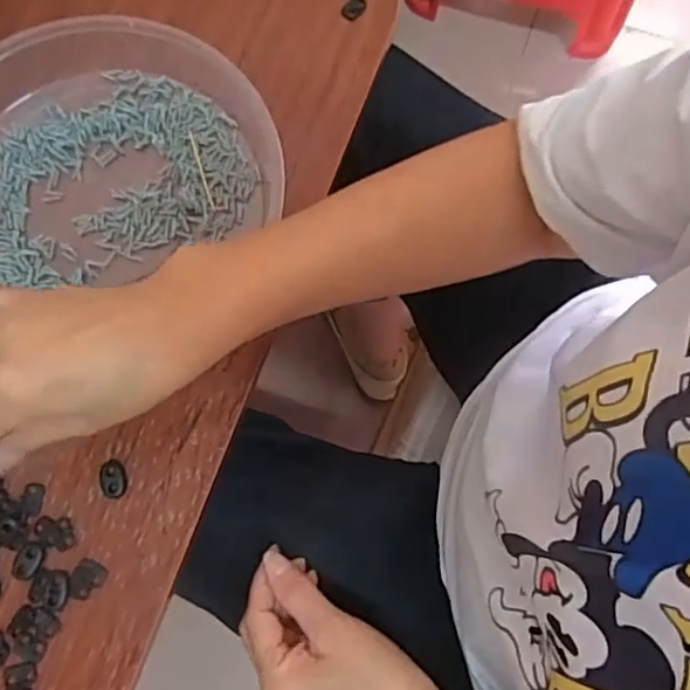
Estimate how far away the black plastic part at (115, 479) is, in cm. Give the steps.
Endpoints: (113, 458), (113, 499)
True size ≈ 2.4 cm
Size in pixels = 499 − 458 = 41 px
Focal length ≈ 670 px
Depth = focal length × true size ÷ size in pixels = 670 × 2.4 ÷ 41 = 39.2 cm
